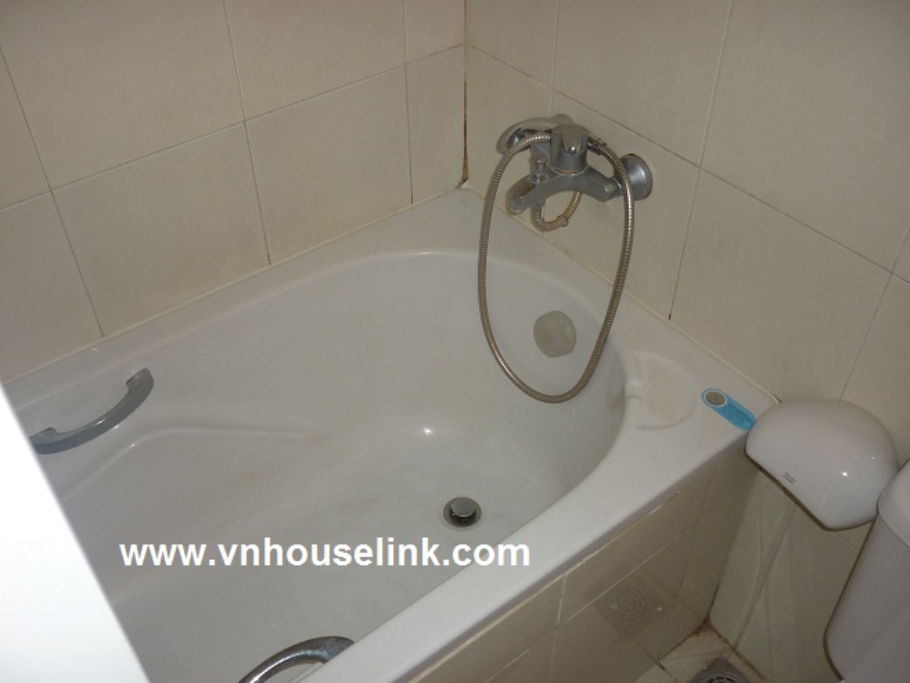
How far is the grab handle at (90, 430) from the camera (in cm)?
132.9
